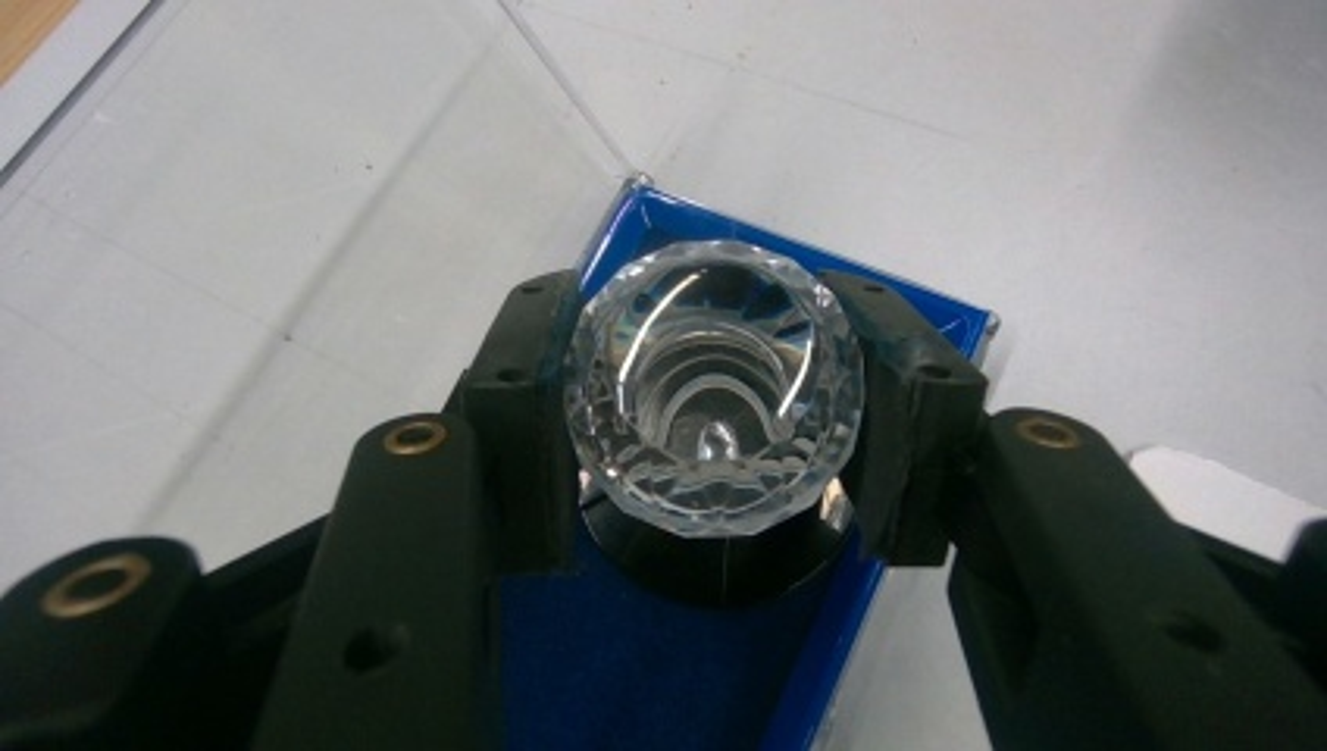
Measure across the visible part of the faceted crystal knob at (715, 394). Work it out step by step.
Real size ≈ 4.3 cm
Opposite edges: (715, 242), (715, 536)
Apparent size = 536 - 242 = 294 px
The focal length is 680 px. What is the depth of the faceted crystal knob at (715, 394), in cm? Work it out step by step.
Distance from the camera = focal length · real size / apparent size = 680 · 4.3 / 294 = 9.9 cm
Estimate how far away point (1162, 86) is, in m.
0.16
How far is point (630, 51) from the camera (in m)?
0.19
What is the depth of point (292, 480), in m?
0.16
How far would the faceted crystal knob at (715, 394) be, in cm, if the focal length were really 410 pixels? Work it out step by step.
Distance from the camera = focal length · real size / apparent size = 410 · 4.3 / 294 = 6.0 cm
